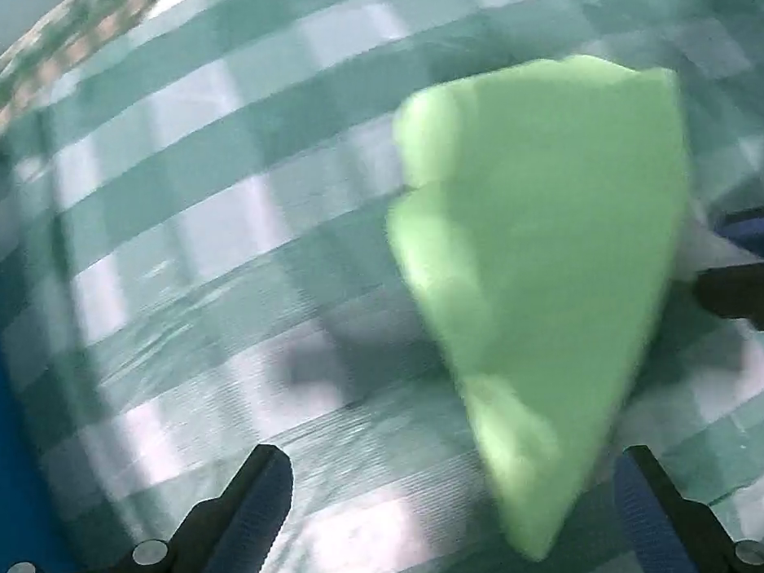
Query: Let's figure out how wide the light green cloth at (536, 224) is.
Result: 7.7 cm.
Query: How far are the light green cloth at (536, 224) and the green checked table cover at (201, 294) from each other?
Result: 11.7 cm.
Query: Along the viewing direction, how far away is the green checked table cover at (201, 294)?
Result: 16.0 cm.
